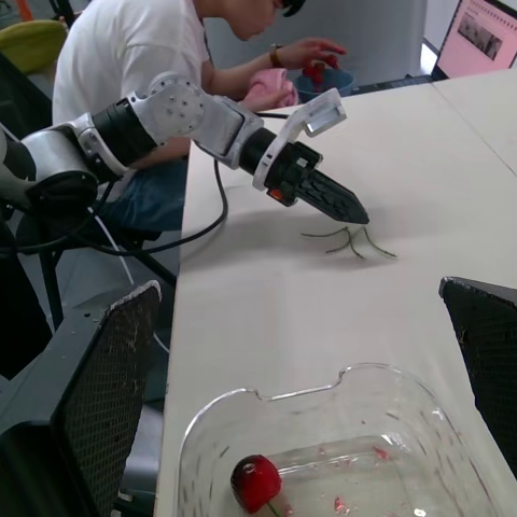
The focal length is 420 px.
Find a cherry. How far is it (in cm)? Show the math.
Position in the image: (255, 479)
Endpoints: (230, 481), (280, 487)
Apparent size = sqrt((280 - 230)^2 + (487 - 481)^2) = 50 px
True size: about 3.3 cm
Depth = focal length * true size / apparent size = 420 * 3.3 / 50 = 27.7 cm
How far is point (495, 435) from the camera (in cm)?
8.3
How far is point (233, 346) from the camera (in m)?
0.369
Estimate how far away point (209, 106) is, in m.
0.409
